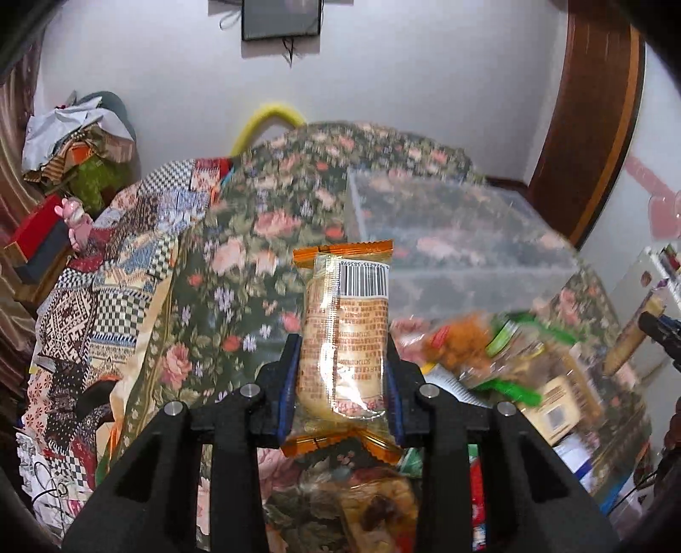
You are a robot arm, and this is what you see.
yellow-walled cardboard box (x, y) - yellow-walled cardboard box not found
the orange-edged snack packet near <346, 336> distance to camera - 10.0 centimetres
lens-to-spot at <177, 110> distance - 102.4 centimetres
